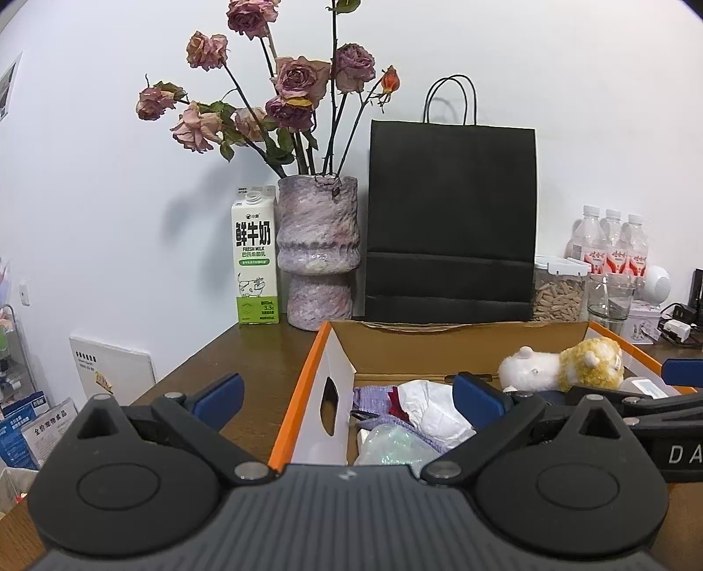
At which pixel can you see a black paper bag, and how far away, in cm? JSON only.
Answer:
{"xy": [451, 220], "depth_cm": 45.6}

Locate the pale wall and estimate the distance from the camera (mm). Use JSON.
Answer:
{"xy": [88, 176], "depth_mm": 669}

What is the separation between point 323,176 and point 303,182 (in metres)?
0.031

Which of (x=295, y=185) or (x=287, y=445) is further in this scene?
(x=295, y=185)

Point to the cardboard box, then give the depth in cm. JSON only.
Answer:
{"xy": [308, 378], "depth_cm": 23.5}

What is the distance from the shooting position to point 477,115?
50.4 cm

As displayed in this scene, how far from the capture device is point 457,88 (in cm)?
49.6

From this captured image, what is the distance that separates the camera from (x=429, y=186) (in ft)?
1.482

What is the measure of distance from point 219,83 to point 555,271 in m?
0.738

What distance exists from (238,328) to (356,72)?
0.440 meters

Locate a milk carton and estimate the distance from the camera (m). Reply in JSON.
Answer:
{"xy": [257, 264], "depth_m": 0.534}

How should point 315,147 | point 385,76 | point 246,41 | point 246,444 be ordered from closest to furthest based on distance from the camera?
point 246,444
point 385,76
point 315,147
point 246,41

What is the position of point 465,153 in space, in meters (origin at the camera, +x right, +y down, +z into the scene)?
(0.172, -0.208, 0.430)

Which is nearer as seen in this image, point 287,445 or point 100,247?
point 287,445

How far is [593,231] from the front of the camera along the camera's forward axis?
469mm

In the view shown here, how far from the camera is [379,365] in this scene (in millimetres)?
366

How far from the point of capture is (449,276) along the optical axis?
472mm

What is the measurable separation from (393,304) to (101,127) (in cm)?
90.3

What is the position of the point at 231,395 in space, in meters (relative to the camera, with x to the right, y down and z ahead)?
(-0.050, 0.044, 0.130)

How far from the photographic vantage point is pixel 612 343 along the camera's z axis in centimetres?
22.8

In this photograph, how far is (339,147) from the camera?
1.808 feet
